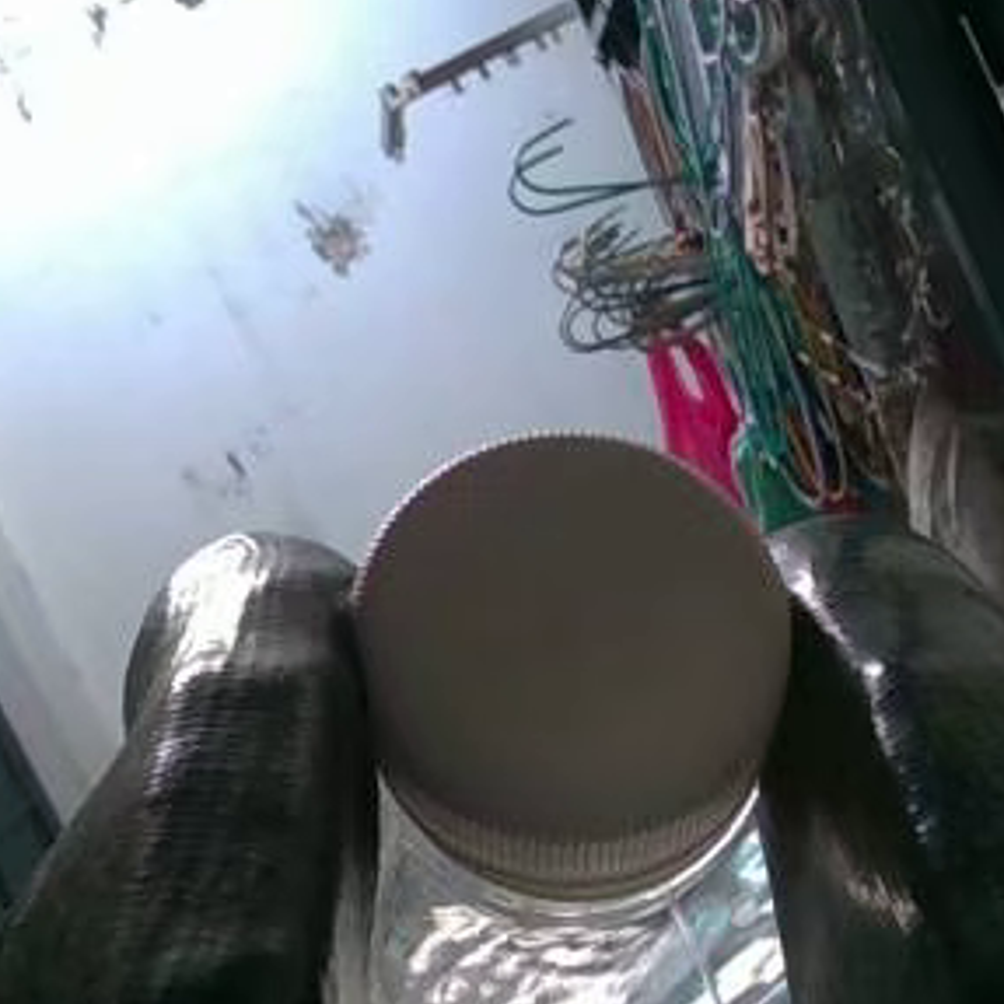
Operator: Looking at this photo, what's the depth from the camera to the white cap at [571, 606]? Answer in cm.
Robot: Estimated at 8.8 centimeters.
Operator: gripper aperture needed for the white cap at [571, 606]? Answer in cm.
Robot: Around 2.6 centimeters across.
